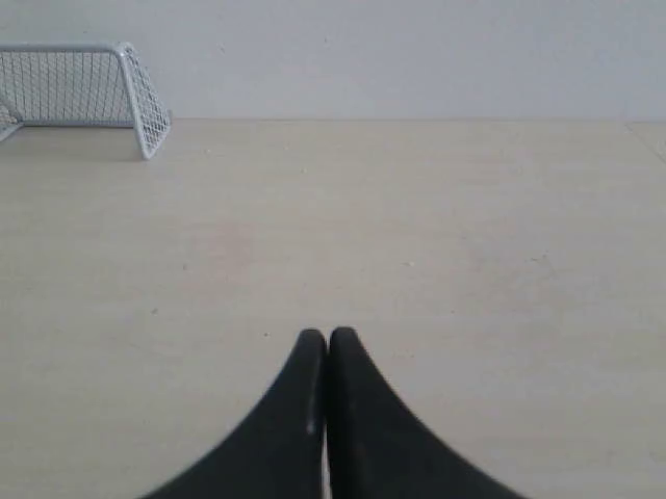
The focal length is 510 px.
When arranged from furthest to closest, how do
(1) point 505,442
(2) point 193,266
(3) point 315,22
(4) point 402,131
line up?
(4) point 402,131, (3) point 315,22, (2) point 193,266, (1) point 505,442

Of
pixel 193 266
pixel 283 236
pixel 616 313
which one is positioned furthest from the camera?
pixel 283 236

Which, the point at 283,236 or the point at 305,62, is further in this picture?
the point at 305,62

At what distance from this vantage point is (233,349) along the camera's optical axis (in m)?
0.356

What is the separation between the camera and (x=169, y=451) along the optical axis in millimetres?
294

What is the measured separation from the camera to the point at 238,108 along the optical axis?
0.674m

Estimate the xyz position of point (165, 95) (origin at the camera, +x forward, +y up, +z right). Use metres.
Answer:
(0.666, 0.172, -0.214)

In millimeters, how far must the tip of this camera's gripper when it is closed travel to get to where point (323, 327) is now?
255

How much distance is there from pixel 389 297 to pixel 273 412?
32.2 cm

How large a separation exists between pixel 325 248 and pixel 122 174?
0.260 metres

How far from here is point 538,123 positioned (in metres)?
0.668

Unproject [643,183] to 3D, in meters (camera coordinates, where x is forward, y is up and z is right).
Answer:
(0.539, 0.047, 0.324)

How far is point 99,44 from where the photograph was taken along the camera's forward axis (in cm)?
51.6

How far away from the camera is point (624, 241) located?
456mm

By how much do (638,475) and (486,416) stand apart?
83 millimetres

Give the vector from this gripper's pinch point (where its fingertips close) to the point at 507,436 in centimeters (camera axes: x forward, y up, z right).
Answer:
(18.1, -8.9, 10.3)

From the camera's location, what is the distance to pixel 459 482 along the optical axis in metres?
0.062

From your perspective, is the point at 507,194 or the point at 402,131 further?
the point at 402,131

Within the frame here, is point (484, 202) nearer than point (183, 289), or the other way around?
point (183, 289)

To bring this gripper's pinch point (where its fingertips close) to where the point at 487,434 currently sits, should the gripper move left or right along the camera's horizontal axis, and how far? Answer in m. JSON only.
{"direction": "right", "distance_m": 0.092}

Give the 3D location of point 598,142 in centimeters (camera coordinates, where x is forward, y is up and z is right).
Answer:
(61.8, 10.2, 31.9)

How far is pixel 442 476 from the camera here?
0.063 m

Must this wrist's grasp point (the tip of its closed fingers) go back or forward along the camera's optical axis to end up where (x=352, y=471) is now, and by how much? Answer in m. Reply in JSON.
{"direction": "back", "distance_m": 0.053}

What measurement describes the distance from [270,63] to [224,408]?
44.7cm

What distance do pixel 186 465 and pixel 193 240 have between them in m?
0.216

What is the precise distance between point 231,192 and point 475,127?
1.080ft

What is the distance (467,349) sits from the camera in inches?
13.96
